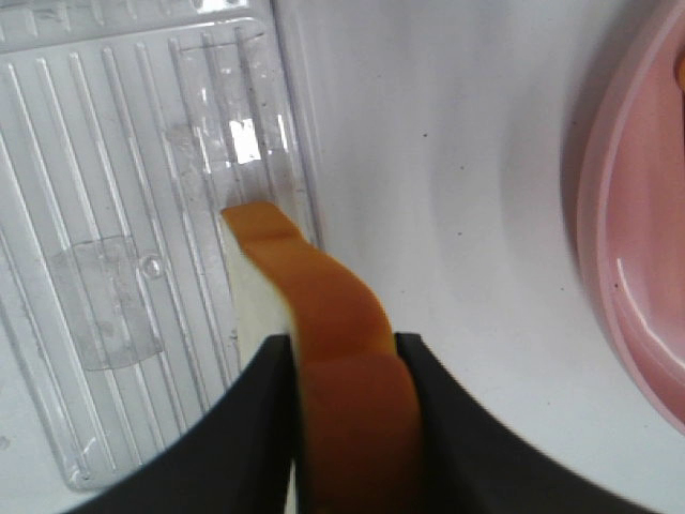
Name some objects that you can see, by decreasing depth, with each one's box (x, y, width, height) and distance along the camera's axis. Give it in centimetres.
pink plate: [578, 0, 107, 433], 19.6 cm
clear plastic tray: [0, 0, 314, 489], 18.4 cm
small orange object: [223, 202, 200, 312], 8.5 cm

